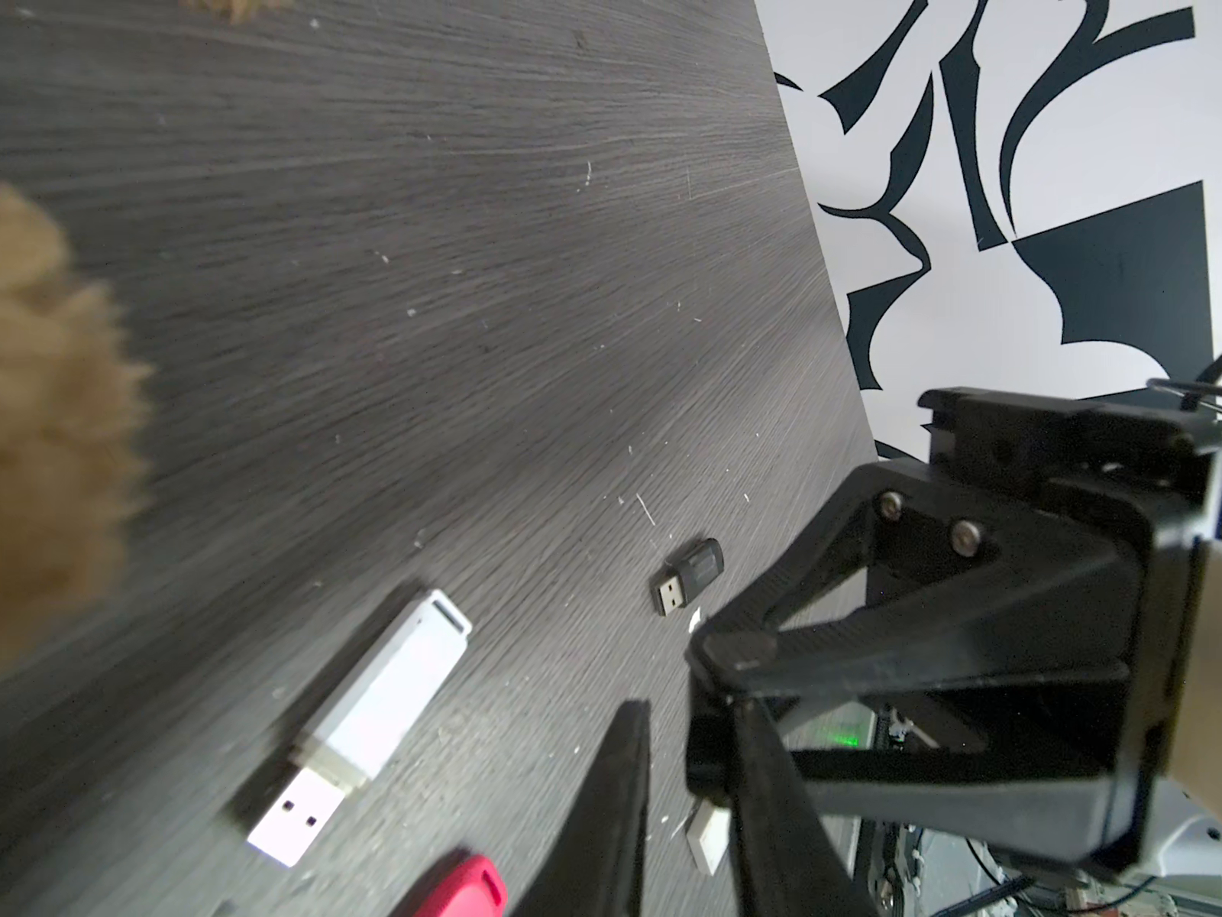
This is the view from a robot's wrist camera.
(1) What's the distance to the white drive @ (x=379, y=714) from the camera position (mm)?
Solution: 115 mm.
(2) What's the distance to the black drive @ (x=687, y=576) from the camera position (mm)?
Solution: 229 mm.
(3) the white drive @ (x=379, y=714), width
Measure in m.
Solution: 0.019 m.
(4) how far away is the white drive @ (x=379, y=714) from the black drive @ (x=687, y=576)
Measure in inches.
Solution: 5.3 in.
